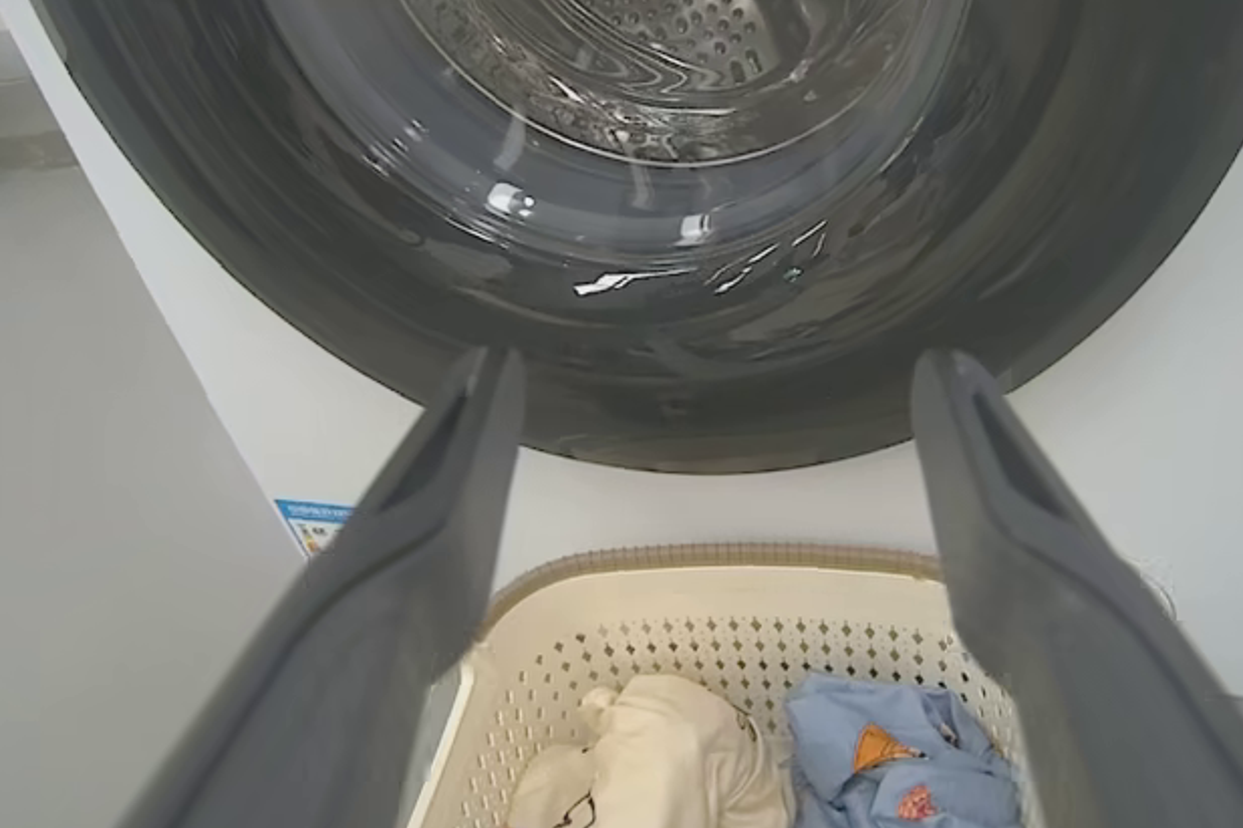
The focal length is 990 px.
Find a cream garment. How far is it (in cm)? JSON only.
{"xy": [649, 808], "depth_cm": 44.7}
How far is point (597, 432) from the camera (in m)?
0.47
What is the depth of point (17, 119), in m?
1.56
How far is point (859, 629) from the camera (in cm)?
53.0
